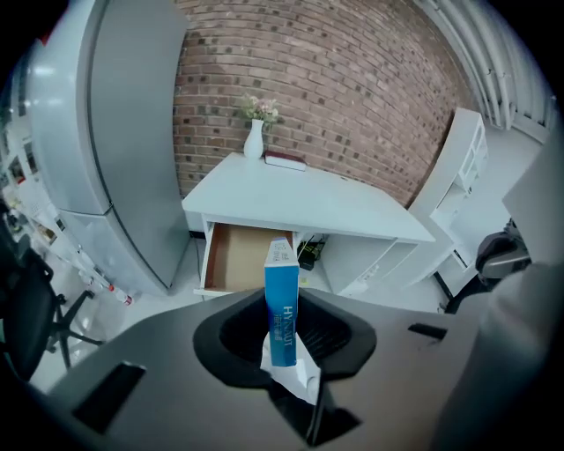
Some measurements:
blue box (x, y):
[281, 299]
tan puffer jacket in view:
No
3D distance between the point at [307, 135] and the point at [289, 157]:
20.8 cm
